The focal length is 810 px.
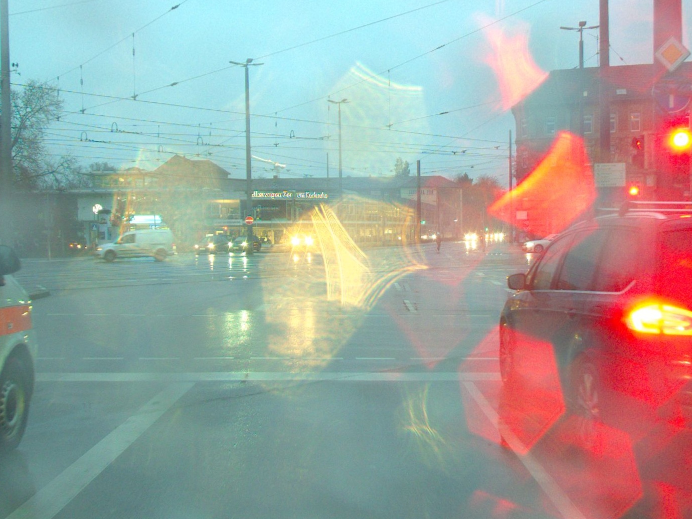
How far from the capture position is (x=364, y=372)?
940 cm

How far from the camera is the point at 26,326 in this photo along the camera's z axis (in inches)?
228

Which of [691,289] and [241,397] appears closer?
[691,289]

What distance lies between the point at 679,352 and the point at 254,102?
56.2m

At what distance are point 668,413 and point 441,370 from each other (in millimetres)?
4831

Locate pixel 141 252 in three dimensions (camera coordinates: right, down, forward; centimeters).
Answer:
(-1235, -36, 4847)

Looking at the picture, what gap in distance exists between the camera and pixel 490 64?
13.5m

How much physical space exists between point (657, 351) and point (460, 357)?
5.52m

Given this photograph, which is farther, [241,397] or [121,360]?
[121,360]

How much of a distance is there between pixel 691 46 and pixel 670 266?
29.4 feet

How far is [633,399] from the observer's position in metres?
5.14

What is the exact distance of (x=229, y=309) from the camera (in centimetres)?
6013

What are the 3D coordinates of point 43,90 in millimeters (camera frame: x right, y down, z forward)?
(-4813, -2570, 12730)

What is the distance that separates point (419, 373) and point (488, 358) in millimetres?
1580

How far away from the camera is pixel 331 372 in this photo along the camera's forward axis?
9324 millimetres

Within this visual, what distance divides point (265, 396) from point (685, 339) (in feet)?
13.5

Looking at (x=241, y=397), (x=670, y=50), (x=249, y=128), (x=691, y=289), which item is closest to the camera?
(x=691, y=289)

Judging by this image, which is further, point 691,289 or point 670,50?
point 670,50

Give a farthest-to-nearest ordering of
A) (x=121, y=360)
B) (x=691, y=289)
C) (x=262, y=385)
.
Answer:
(x=121, y=360), (x=262, y=385), (x=691, y=289)

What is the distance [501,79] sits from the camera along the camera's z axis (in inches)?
536

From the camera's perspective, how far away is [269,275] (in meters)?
60.6

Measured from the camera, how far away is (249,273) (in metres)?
60.3

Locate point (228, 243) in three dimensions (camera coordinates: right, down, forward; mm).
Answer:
(-8760, -1133, 60074)
